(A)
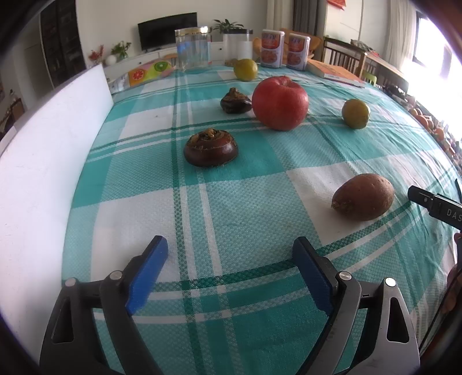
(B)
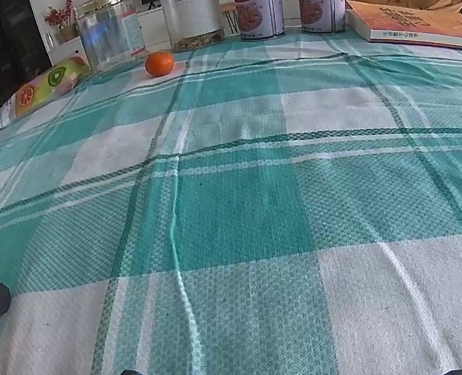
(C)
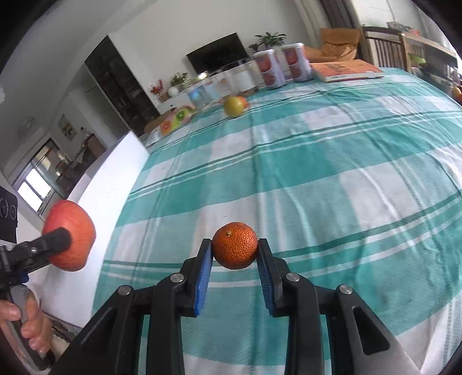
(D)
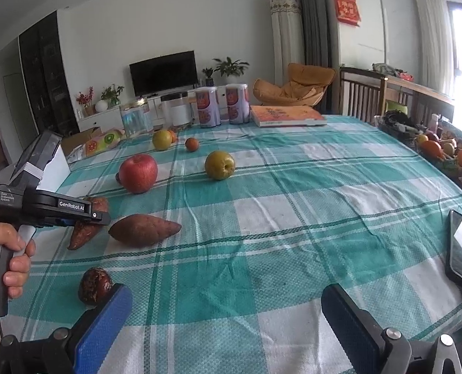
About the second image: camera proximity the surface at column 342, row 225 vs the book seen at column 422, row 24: the surface at column 342, row 225
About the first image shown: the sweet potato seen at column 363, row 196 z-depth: 4.1 inches
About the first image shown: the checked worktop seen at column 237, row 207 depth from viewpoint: 5.3 inches
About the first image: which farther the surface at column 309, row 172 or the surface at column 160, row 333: the surface at column 309, row 172
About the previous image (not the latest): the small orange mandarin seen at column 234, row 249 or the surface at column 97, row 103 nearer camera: the small orange mandarin seen at column 234, row 249
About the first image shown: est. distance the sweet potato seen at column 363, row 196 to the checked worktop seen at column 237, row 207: 3.9 inches
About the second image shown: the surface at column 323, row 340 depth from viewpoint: 4.3 inches
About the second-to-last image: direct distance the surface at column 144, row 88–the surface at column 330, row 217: 132.7 inches
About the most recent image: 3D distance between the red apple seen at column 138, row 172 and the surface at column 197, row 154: 6.8 inches
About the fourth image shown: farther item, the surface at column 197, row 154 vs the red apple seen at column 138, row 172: the surface at column 197, row 154
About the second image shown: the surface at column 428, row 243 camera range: 5.3 inches
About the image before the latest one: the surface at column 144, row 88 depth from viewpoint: 93.1 inches
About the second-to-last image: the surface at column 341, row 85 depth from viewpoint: 12.4 inches
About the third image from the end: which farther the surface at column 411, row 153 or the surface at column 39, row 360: the surface at column 411, row 153
